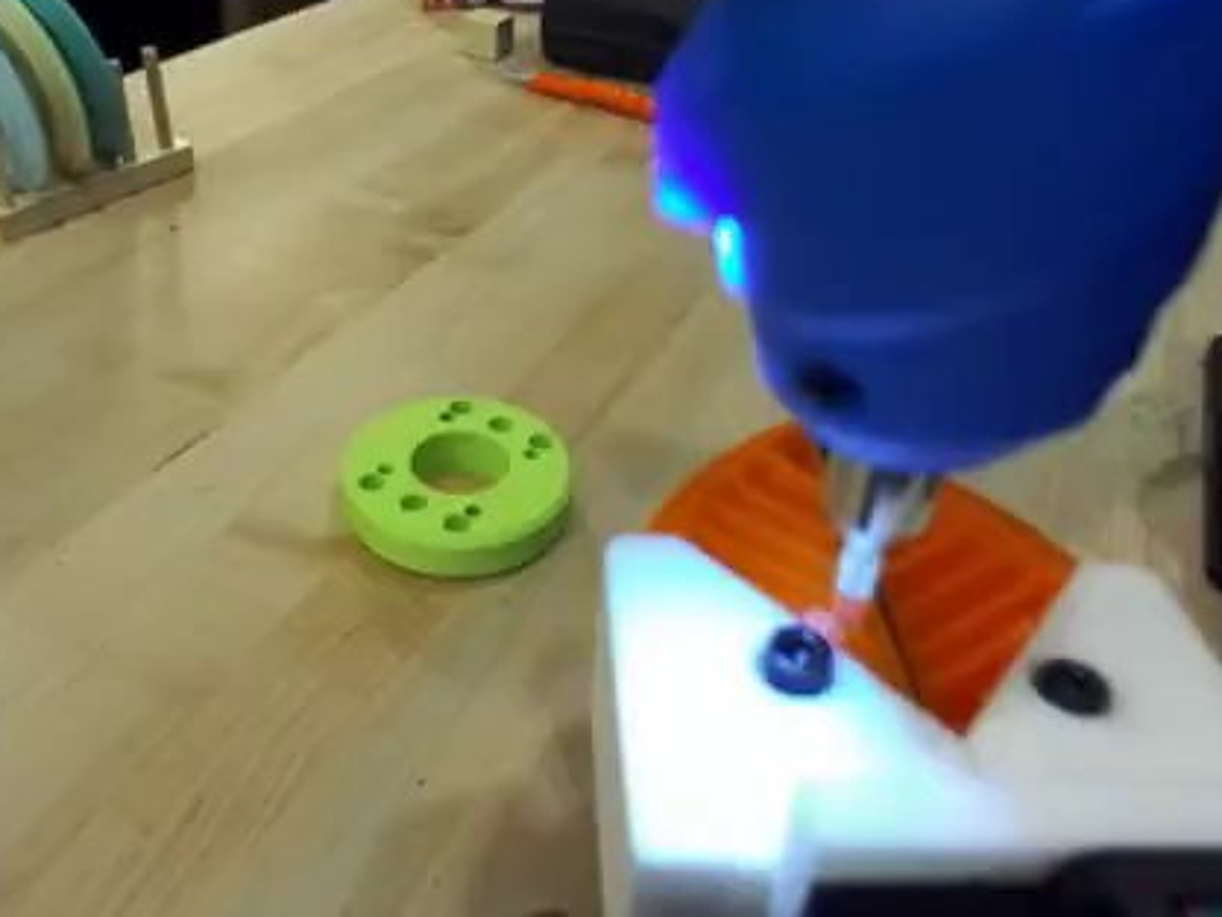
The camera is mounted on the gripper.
* **camera range to the green round disc near <455, 464> (centimeters):** 42.6
* **true width of the green round disc near <455, 464> (centimeters):** 8.5
